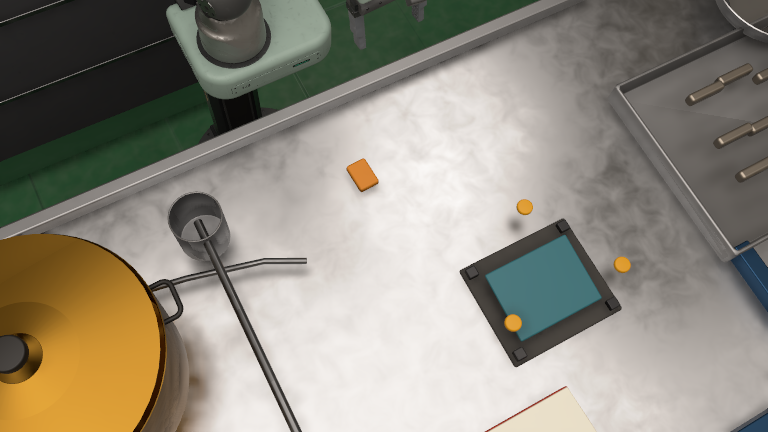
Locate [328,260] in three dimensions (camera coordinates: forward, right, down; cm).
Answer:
(161.2, -12.2, 9.8)

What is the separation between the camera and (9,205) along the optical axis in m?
2.499

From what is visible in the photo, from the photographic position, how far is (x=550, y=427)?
146.6 cm

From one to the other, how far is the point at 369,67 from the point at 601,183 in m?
1.300

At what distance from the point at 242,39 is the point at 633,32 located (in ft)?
3.277

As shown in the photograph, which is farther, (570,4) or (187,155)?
(570,4)

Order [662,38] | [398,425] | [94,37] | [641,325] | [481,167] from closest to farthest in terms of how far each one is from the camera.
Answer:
[398,425]
[641,325]
[481,167]
[662,38]
[94,37]

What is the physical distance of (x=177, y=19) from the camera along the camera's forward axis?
1.658 meters

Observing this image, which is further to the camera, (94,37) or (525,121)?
(94,37)

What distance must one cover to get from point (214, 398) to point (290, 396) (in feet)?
0.503

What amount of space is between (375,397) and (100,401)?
0.551 meters

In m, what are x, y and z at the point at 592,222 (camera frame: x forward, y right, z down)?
(1.685, 0.478, 0.015)

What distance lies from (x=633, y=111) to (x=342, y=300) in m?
0.815

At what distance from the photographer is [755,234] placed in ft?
5.558

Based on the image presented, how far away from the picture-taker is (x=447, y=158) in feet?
5.646

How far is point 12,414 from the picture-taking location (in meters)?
1.168

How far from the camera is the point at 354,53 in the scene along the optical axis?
110.47 inches

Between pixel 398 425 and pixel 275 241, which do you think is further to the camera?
pixel 275 241

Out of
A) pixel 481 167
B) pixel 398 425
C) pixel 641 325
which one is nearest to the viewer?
pixel 398 425

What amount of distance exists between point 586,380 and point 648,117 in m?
0.669

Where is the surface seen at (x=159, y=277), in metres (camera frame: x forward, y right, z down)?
(1.574, -0.481, 0.132)

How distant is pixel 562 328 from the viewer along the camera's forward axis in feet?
5.176

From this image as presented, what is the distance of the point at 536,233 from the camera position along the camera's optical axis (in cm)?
165.4
